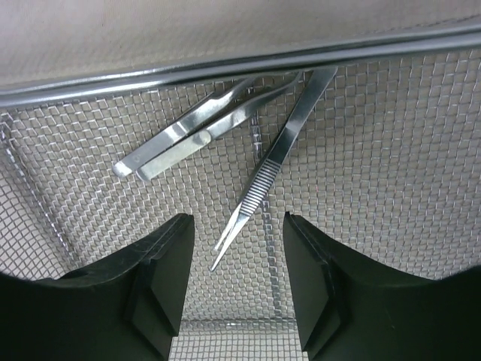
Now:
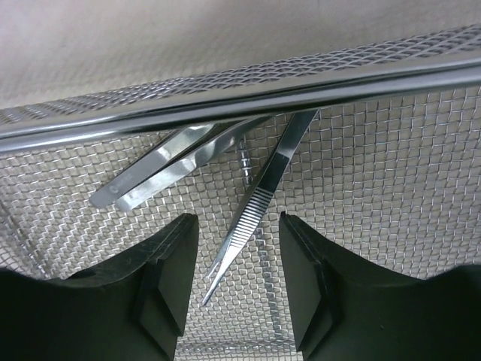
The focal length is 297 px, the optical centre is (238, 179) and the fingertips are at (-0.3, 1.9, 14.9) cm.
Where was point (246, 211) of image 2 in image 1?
[254, 183]
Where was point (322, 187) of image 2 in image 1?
[324, 163]
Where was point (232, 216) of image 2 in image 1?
[242, 188]
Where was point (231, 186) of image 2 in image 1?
[243, 160]
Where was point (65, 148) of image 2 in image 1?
[94, 118]
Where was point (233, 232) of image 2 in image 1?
[242, 204]
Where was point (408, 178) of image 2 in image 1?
[402, 157]
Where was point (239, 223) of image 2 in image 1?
[247, 195]
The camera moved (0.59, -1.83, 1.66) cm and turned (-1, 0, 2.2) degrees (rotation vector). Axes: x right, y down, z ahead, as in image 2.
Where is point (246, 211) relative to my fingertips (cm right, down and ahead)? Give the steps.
Match in image 1: (254, 183)
Lens distortion: small
With the camera's turn undone = (254, 183) rotated by (1, 0, -2.2) degrees = (254, 177)
Parallax in y = 177 − 211 = -34 px
Pixels from centre = 177 − 179 = -2 px
Depth = (focal length × move down − pixels from centre × move ahead) ÷ parallax = (297 × (-1.83) − (-2) × 1.66) ÷ (-34) = (-543.51 − (-3.32)) ÷ (-34) = -540.19 ÷ (-34) = 15.9 cm
Right of the camera = (x − centre x) × depth ÷ focal length = (246 − 238) × 15.9 ÷ 297 = 0.4 cm
Down from the camera = (y − centre y) × depth ÷ focal length = (211 − 179) × 15.9 ÷ 297 = 1.7 cm
Offset = (right, down, depth) − fingertips = (0.4, 1.7, 15.9) − (-0.3, 1.9, 14.9) = (0.7, -0.2, 1.0) cm
Would the fingertips close on that exact spot? maybe
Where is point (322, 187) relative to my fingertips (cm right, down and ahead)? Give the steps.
Match in image 1: (324, 163)
Lens distortion: small
With the camera's turn undone = (324, 163) rotated by (1, 0, -2.2) degrees = (323, 155)
Parallax in y = 155 − 187 = -32 px
Pixels from centre = 155 − 179 = -24 px
Depth = (focal length × move down − pixels from centre × move ahead) ÷ parallax = (297 × (-1.83) − (-24) × 1.66) ÷ (-32) = (-543.51 − (-39.84)) ÷ (-32) = -503.67 ÷ (-32) = 15.7 cm
Right of the camera = (x − centre x) × depth ÷ focal length = (322 − 238) × 15.7 ÷ 297 = 4.4 cm
Down from the camera = (y − centre y) × depth ÷ focal length = (187 − 179) × 15.7 ÷ 297 = 0.4 cm
Offset = (right, down, depth) − fingertips = (4.4, 0.4, 15.7) − (-0.3, 1.9, 14.9) = (4.7, -1.5, 0.8) cm
Would the fingertips close on that exact spot? no
